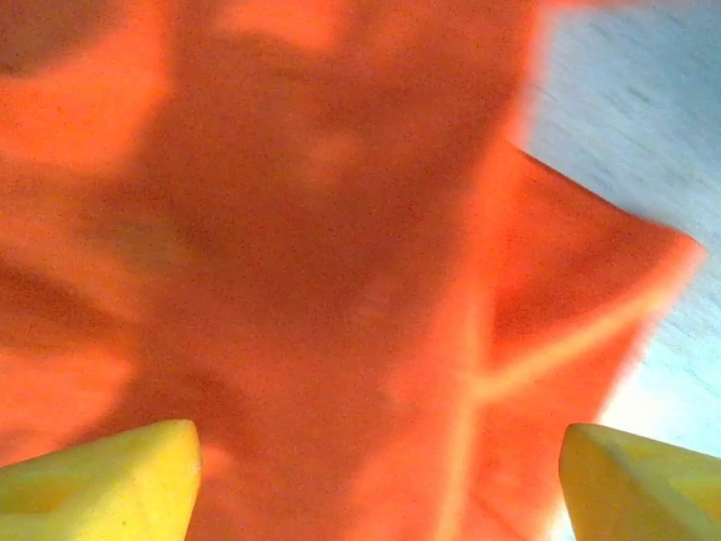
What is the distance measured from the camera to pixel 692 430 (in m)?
0.194

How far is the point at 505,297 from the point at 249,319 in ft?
0.313

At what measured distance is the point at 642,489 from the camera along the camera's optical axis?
65 mm

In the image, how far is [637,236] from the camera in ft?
0.604

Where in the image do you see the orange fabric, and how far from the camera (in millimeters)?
(309, 259), 168 millimeters

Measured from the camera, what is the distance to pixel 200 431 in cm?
17.7

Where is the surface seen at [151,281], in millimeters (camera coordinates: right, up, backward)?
(-74, -4, -173)

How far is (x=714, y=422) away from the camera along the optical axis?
0.194m

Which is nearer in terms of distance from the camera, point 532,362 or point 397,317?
point 397,317

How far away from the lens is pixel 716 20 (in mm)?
194

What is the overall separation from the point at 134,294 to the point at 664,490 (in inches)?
6.47

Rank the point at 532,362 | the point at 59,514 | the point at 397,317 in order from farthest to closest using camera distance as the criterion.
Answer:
the point at 532,362
the point at 397,317
the point at 59,514

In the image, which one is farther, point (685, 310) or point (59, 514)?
point (685, 310)

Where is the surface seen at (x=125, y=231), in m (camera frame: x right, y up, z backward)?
(-0.082, 0.013, -0.170)

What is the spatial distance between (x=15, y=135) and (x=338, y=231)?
11.2 cm

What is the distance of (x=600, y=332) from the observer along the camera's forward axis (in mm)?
188

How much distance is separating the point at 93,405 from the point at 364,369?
0.327 feet

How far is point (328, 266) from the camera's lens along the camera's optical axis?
16.6cm
